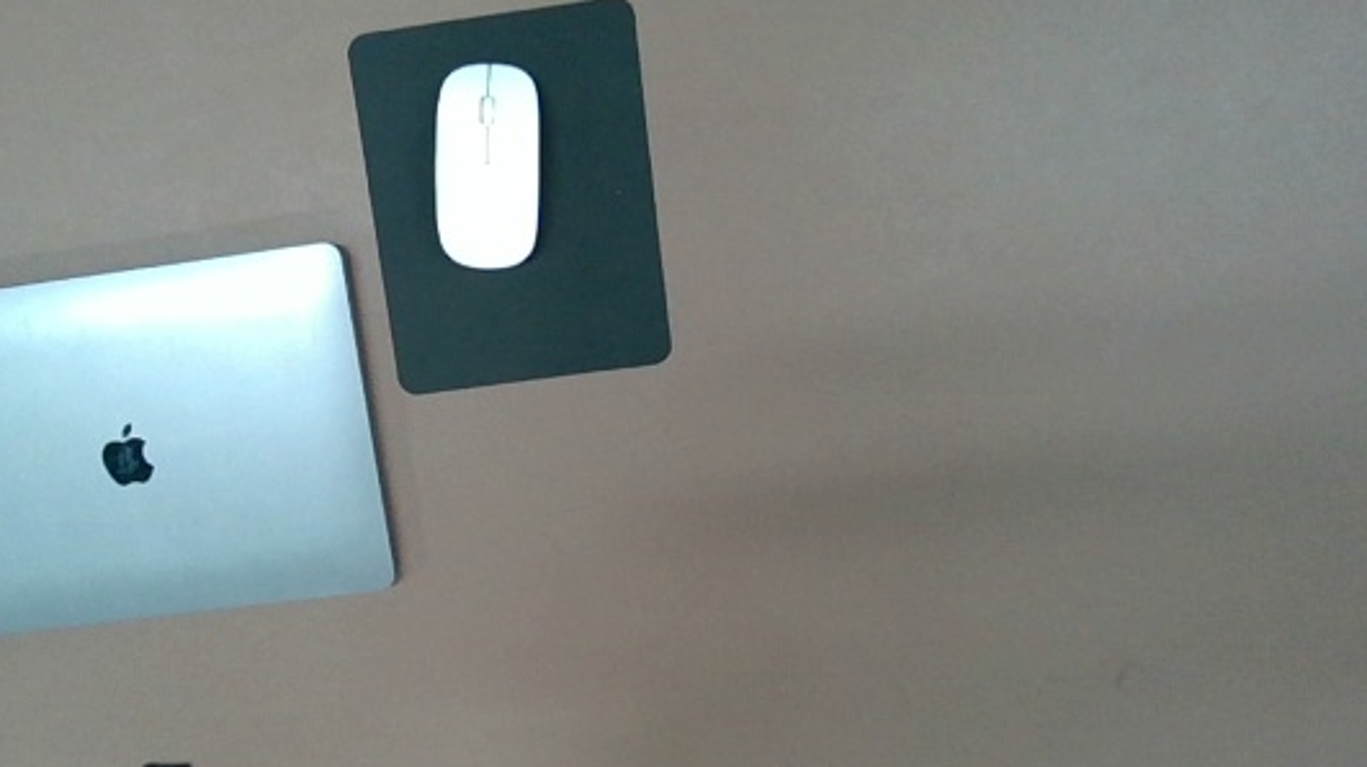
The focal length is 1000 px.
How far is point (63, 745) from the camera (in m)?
0.65
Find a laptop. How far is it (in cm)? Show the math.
Location: (140, 443)
Edge pixels: (97, 277), (145, 616)
Apparent span = sqrt((145 - 97)^2 + (616 - 277)^2) = 342 px
True span ≈ 21.1 cm
Distance from the camera = focal length * true span / apparent span = 1000 * 21.1 / 342 = 61.7 cm
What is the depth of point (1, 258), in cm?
59.4
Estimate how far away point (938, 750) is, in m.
0.64
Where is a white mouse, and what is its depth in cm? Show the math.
Location: (487, 99)
Edge pixels: (487, 65), (487, 268)
Apparent span = 268 - 65 = 203 px
True span ≈ 11.1 cm
Distance from the camera = focal length * true span / apparent span = 1000 * 11.1 / 203 = 54.7 cm
